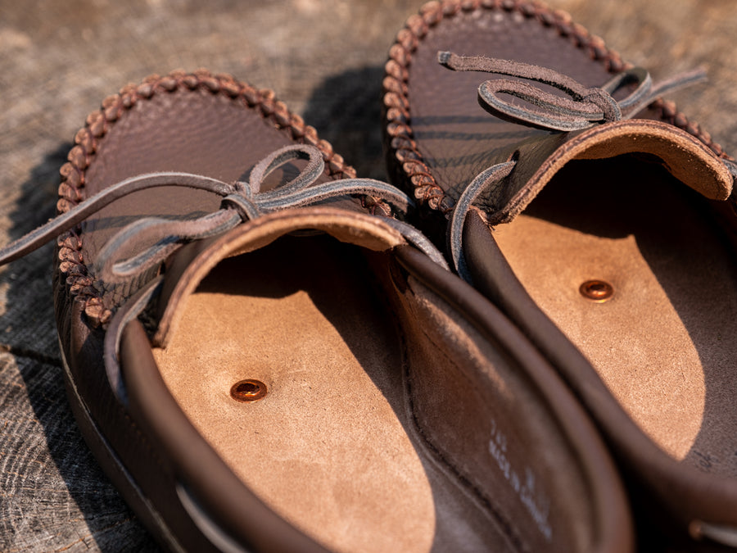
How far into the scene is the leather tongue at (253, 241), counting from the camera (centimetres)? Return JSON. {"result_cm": 32.0}
